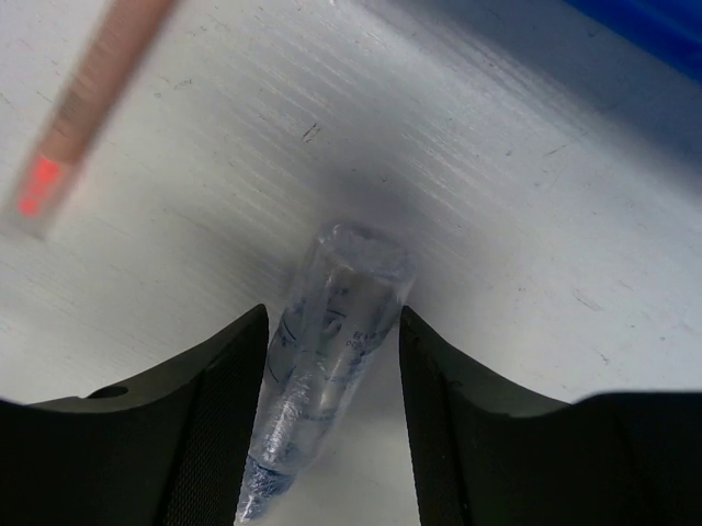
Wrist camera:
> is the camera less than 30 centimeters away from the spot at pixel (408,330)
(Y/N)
Y
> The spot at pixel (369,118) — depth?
0.121 meters
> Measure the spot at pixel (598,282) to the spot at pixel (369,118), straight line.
0.087 meters
